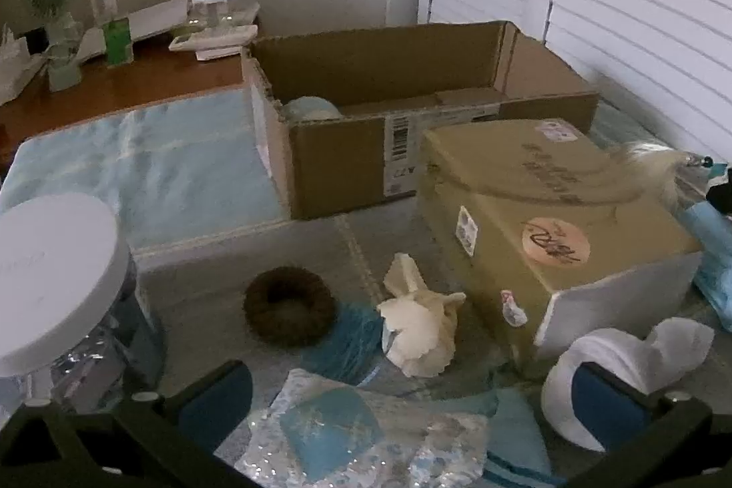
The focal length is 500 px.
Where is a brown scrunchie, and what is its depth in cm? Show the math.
Pixel: (289, 307)
Opposite edges: (243, 307), (335, 307)
Size in pixels = 335 - 243 = 92 px
Physical size ≈ 4.5 cm
Depth = focal length · physical size / size in pixels = 500 · 4.5 / 92 = 24.5 cm
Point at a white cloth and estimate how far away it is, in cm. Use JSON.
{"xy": [649, 364], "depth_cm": 18.8}
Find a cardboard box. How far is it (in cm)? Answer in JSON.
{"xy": [397, 84], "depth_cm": 40.0}
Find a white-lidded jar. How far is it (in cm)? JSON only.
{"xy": [41, 307], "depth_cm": 14.5}
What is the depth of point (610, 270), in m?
0.191
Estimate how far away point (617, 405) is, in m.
0.109
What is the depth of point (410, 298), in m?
0.213
